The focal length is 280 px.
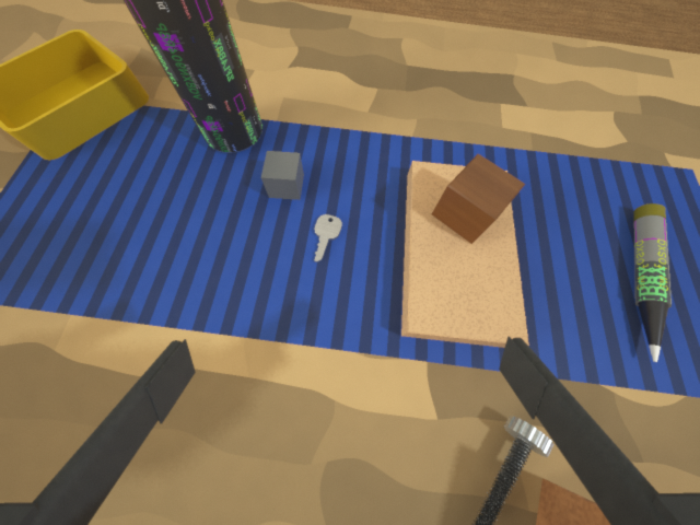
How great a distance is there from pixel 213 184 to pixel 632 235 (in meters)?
0.353

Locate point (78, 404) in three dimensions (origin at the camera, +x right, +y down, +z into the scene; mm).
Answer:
(-171, 89, 177)

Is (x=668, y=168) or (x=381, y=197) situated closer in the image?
(x=381, y=197)

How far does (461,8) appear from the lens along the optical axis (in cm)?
153.6

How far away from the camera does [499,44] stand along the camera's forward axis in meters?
0.321

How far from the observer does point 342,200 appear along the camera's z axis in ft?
0.779

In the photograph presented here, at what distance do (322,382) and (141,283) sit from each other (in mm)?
150

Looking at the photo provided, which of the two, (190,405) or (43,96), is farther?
(43,96)

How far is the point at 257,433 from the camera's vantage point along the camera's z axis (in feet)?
0.570

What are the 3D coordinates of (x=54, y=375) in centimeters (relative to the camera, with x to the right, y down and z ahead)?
(-19.2, 7.3, 18.2)

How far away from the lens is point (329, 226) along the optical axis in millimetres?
224

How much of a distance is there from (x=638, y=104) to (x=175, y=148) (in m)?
0.461

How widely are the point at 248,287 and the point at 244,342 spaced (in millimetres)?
40

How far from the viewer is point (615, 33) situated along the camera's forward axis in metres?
1.491

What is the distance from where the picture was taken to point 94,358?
0.187 meters

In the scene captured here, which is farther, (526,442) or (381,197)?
(381,197)

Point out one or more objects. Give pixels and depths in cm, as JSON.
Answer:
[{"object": "box", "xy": [457, 270], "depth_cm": 19.5}, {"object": "key", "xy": [326, 233], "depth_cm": 22.1}, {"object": "can", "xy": [202, 67], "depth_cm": 18.0}, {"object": "tray", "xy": [60, 81], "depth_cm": 27.5}, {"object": "block", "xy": [476, 198], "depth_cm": 17.4}, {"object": "bolt", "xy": [513, 466], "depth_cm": 15.8}]

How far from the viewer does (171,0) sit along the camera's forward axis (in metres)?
0.148
